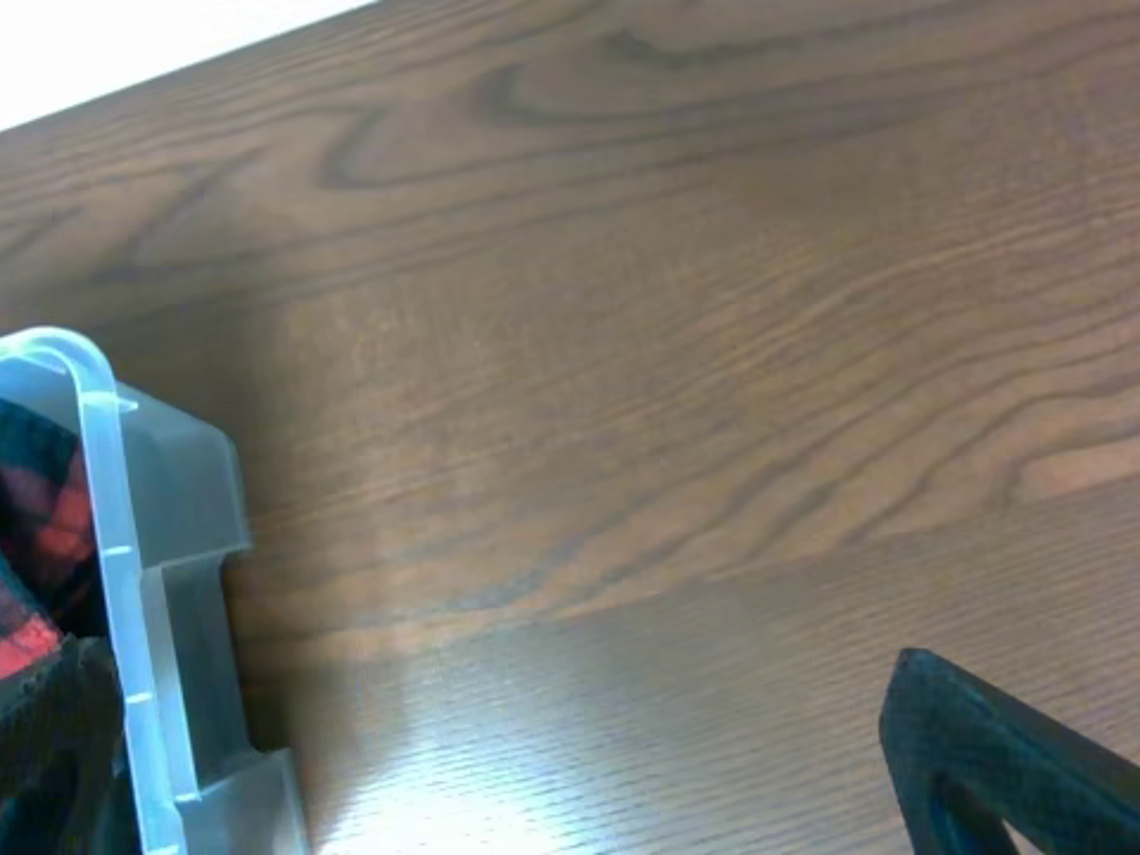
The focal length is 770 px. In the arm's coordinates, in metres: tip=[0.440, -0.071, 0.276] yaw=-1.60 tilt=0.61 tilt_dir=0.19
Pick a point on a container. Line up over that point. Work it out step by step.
Container: pixel (214, 792)
Where the gripper would land: (591, 591)
Offset right in the image ~ -0.138 m
Offset up in the image ~ -0.072 m
Image right, in the arm's axes = (cos(yaw), sin(yaw)) = (cos(-1.60), sin(-1.60)) = (-0.029, -1.000)
Image up, in the arm's axes = (-sin(yaw), cos(yaw)) = (1.000, -0.029)
Move = offset right * image right + offset up * image up = -0.138 * (-0.029, -1.000) + (-0.072) * (1.000, -0.029) = (-0.068, 0.140) m
Target = tip + move = (0.440, -0.071) + (-0.068, 0.140) = (0.372, 0.069) m
Distance to move = sqrt((-0.068)**2 + 0.140**2) = 0.156 m
Lined up already (within 0.02 m)? 0.156 >= 0.02, so no
